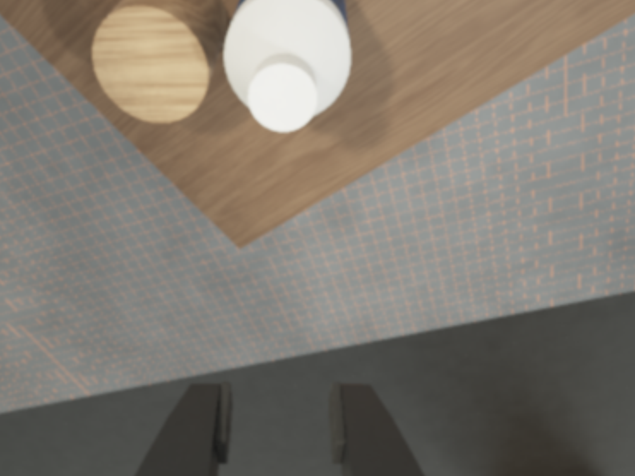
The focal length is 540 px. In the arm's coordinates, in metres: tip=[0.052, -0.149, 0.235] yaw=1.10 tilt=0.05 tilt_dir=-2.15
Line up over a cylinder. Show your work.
Cylinder: pixel (161, 45)
Going straight down, the gripper lands at: (298, 113)
Gap right in the picture ≈ -0.073 m
Gap up in the picture ≈ 0.008 m
Picture right, in the arm's axes = (cos(yaw), sin(yaw)) = (cos(1.10), sin(1.10)) = (0.454, 0.891)
Picture up, in the arm's axes = (-sin(yaw), cos(yaw)) = (-0.891, 0.454)
Move = gap right × picture right + gap up × picture up = -0.073 × (0.454, 0.891) + 0.008 × (-0.891, 0.454) = (-0.040, -0.061) m
Goal = tip + move = (0.052, -0.149) + (-0.040, -0.061) = (0.012, -0.210) m
Length of the move = √((-0.040)² + (-0.061)²) = 0.073 m
Lined up already (within 0.02 m)? 0.073 ≥ 0.02, so no
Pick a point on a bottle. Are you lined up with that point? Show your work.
Bottle: pixel (288, 45)
Going straight down, the gripper lands at: (298, 113)
Gap right in the picture ≈ -0.006 m
Gap up in the picture ≈ 0.023 m
Picture right, in the arm's axes = (cos(yaw), sin(yaw)) = (cos(1.10), sin(1.10)) = (0.454, 0.891)
Picture up, in the arm's axes = (-sin(yaw), cos(yaw)) = (-0.891, 0.454)
Move = gap right × picture right + gap up × picture up = -0.006 × (0.454, 0.891) + 0.023 × (-0.891, 0.454) = (-0.023, 0.005) m
Goal = tip + move = (0.052, -0.149) + (-0.023, 0.005) = (0.029, -0.144) m
Length of the move = √((-0.023)² + 0.005²) = 0.024 m
Lined up (within 0.02 m)? 0.024 ≥ 0.02, so no
